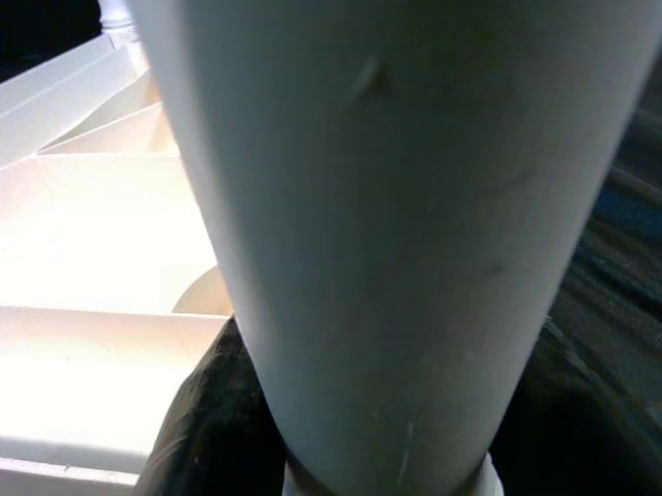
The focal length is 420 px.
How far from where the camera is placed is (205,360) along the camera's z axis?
0.215 ft

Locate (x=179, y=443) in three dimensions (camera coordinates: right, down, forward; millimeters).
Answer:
(-20, 26, 55)

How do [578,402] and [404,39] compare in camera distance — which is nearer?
[404,39]

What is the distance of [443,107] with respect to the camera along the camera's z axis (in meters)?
0.038

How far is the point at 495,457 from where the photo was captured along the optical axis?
6.3 cm

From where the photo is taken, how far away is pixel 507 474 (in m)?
0.061

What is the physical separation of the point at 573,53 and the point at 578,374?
43 mm

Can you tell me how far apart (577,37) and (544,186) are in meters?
0.014

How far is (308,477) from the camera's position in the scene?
0.063 m

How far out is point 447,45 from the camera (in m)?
0.036

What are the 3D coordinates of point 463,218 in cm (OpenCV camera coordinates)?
(1.4, -0.3, 4.4)

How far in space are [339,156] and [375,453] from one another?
39 mm

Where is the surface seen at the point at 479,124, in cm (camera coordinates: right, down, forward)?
(1.4, -1.1, 3.9)

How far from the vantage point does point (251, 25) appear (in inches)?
1.46

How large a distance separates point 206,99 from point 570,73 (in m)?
0.036

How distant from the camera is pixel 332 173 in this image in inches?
1.66

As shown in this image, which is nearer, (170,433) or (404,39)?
(404,39)

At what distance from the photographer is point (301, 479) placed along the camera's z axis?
65mm
